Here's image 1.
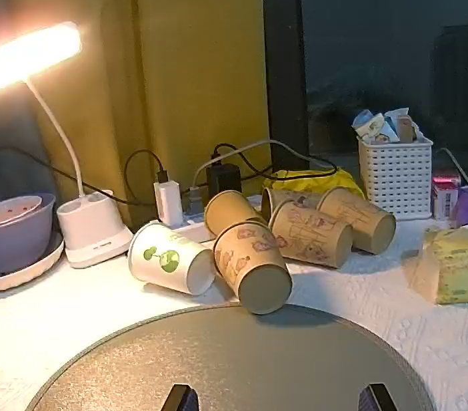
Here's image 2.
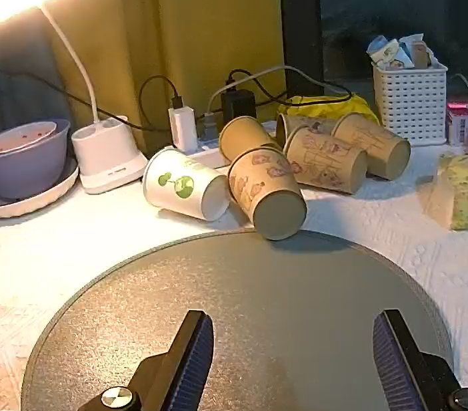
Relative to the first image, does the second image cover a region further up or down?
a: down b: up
a
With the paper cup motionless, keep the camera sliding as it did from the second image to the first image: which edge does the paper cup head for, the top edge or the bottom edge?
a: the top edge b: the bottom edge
b
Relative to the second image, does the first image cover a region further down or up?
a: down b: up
b
